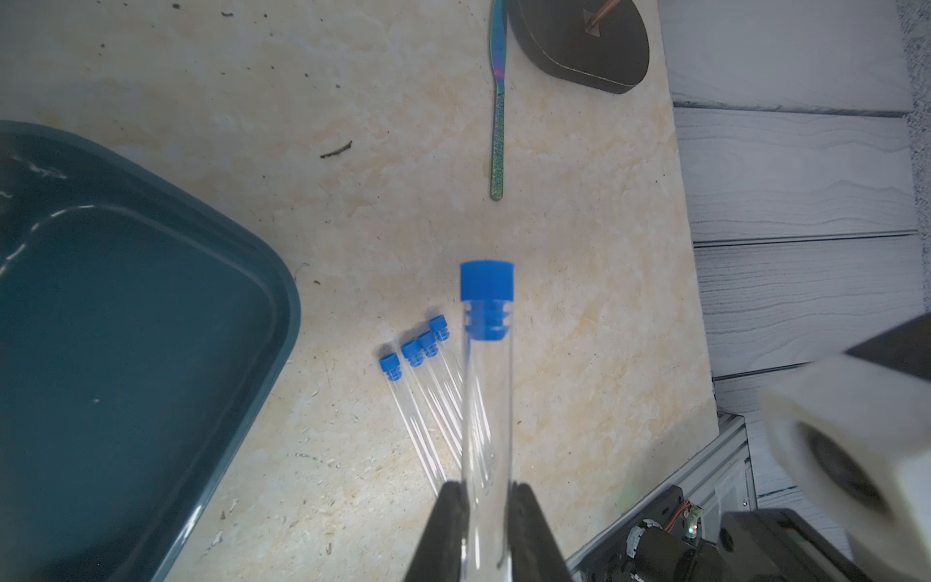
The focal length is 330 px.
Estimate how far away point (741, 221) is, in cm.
52.2
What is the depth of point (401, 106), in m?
0.297
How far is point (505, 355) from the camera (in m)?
0.081
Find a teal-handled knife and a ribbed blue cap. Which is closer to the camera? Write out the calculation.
Teal-handled knife: pixel (499, 176), depth ≈ 34.4 cm
Ribbed blue cap: pixel (486, 277), depth ≈ 7.9 cm
Compare the depths: 7.9 < 34.4
Closer: ribbed blue cap
